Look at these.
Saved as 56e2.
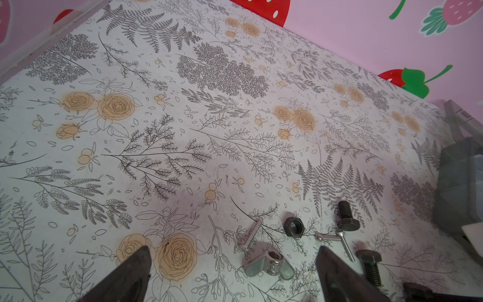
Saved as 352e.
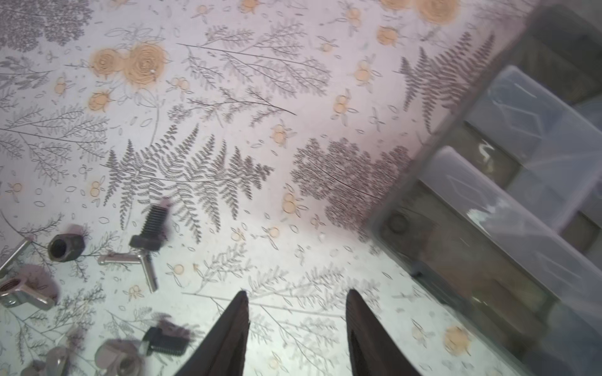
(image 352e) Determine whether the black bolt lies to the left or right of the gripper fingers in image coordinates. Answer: left
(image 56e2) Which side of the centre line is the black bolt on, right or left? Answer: right
